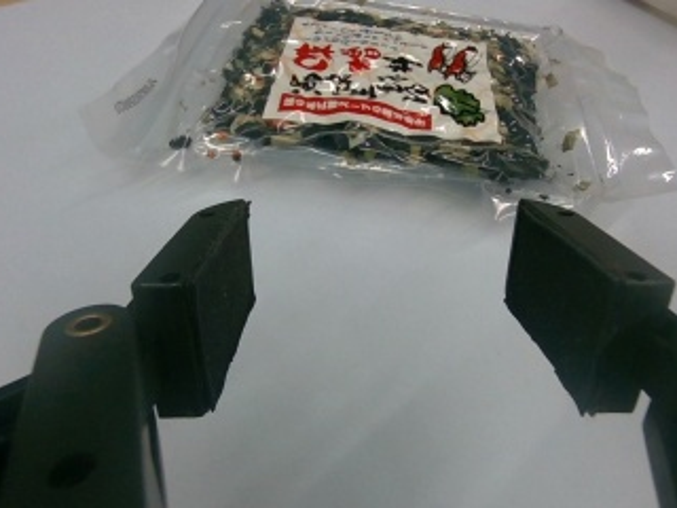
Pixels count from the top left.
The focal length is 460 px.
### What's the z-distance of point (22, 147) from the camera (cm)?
23 cm.

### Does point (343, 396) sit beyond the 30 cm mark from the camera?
no

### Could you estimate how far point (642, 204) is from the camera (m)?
It's 0.23 m away.

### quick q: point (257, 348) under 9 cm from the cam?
no

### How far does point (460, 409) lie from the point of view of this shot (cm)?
16 cm or so.

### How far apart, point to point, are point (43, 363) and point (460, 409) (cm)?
It comes to 14 cm.

